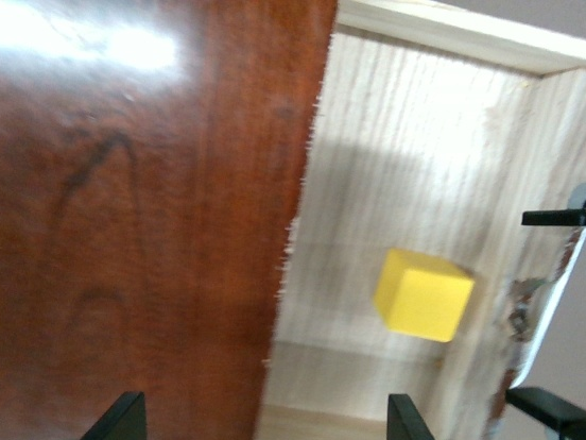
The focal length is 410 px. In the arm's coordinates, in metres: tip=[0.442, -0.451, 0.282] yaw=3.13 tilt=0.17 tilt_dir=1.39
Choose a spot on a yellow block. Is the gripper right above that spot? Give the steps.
Yellow block: pixel (421, 294)
Spot straight below the gripper: (278, 330)
Gap right in the picture ≈ 0.095 m
Gap up in the picture ≈ 0.005 m
Picture right, in the arm's axes = (cos(yaw), sin(yaw)) = (cos(3.13), sin(3.13)) = (-1.000, 0.012)
Picture up, in the arm's axes = (-sin(yaw), cos(yaw)) = (-0.012, -1.000)
Move = gap right · picture right + gap up · picture up = 0.095 · (-1.000, 0.012) + 0.005 · (-0.012, -1.000) = (-0.095, -0.004) m
New position = tip + move = (0.442, -0.451) + (-0.095, -0.004) = (0.347, -0.455) m
Distance to move = √((-0.095)² + (-0.004)²) = 0.095 m
Lined up (within 0.02 m)? 0.095 ≥ 0.02, so no
